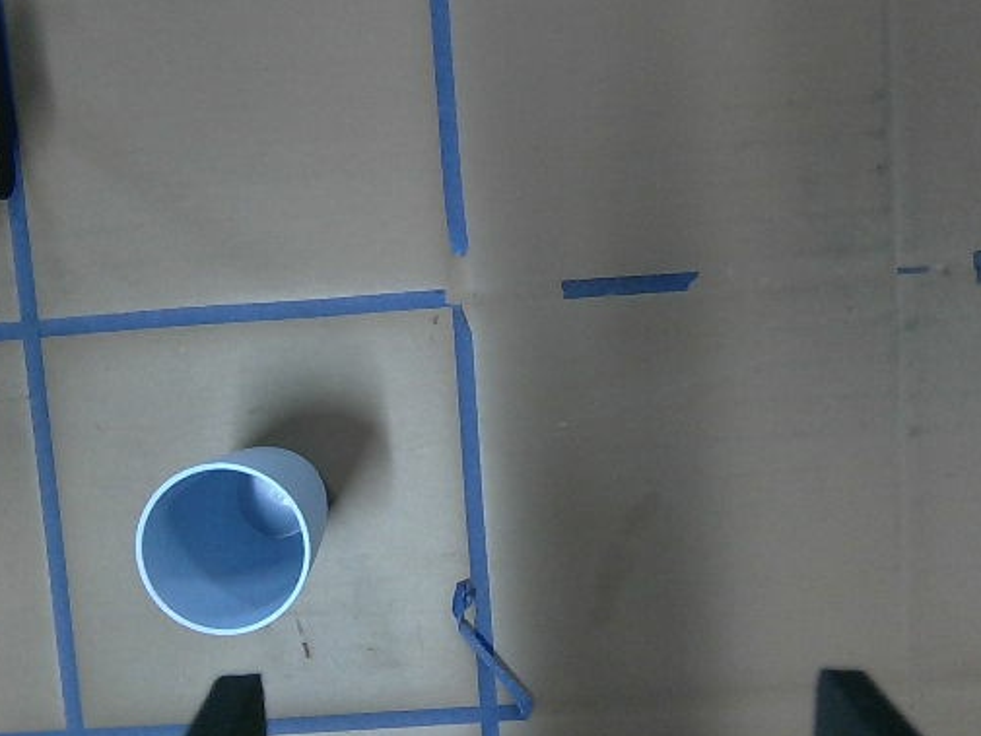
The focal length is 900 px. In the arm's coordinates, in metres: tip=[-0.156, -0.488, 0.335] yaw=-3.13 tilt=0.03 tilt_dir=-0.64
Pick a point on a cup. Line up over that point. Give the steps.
Cup: at (230, 531)
Where the gripper would land: (512, 409)
Gap right in the image ≈ -0.154 m
Gap up in the image ≈ -0.064 m
Image right, in the arm's axes = (cos(yaw), sin(yaw)) = (cos(-3.13), sin(-3.13)) = (-1.000, -0.012)
Image up, in the arm's axes = (-sin(yaw), cos(yaw)) = (0.012, -1.000)
Move = gap right × image right + gap up × image up = -0.154 × (-1.000, -0.012) + (-0.064) × (0.012, -1.000) = (0.153, 0.066) m
New position = tip + move = (-0.156, -0.488) + (0.153, 0.066) = (-0.003, -0.422) m
Distance to move = √(0.153² + 0.066²) = 0.167 m
Lined up to begin with (within 0.02 m)? 0.167 ≥ 0.02, so no
